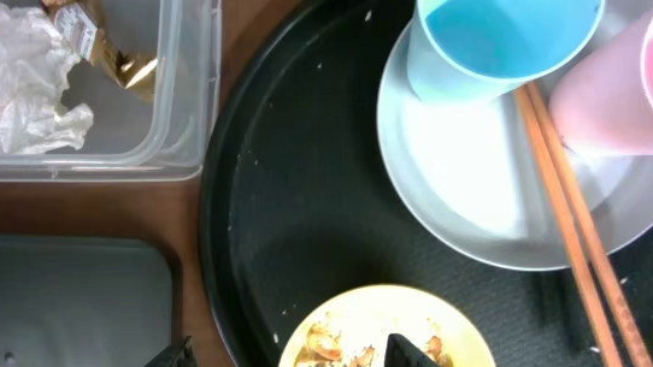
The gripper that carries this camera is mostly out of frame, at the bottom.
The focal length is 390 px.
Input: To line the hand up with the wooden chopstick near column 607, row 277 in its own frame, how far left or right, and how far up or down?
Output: 7.0 in to the right / 2.1 in down.
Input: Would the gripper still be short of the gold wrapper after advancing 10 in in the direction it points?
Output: Nope.
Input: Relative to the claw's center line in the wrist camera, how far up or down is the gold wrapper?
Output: 2.3 in up.
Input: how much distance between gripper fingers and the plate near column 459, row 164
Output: 8.0 in.
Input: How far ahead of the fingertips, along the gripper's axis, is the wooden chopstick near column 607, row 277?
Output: 4.4 in.
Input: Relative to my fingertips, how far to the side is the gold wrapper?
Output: 4.5 in to the left.
